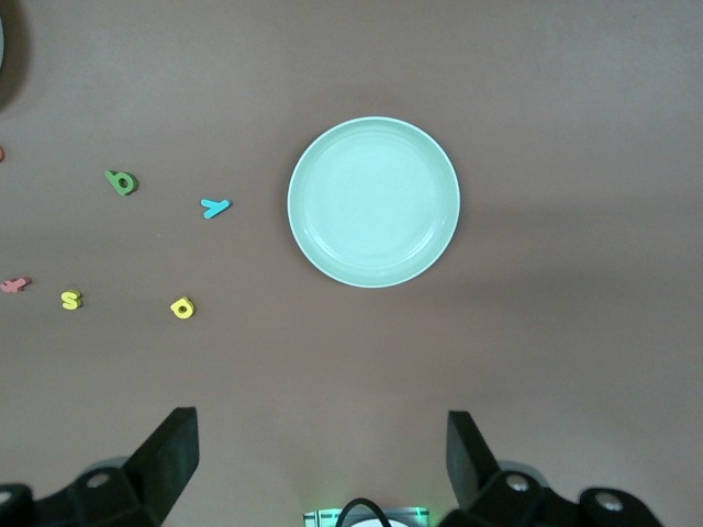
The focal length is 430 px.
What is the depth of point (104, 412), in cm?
60.5
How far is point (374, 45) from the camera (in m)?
0.462
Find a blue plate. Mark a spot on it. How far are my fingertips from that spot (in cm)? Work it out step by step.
Where the fingertips would meet: pixel (326, 420), depth ≈ 16.4 cm
Blue plate: pixel (375, 189), depth ≈ 50.5 cm
Ahead = object depth - fingertip depth = 50.5 - 16.4 = 34.1 cm
Right of the fingertips ≈ 3.6 cm
Down from the fingertips ≈ -15.0 cm
Straight-line distance = √(ahead² + right² + down²) = √(34.1² + 3.6² + (-15.0)²) = 37.4 cm
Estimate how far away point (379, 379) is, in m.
0.588
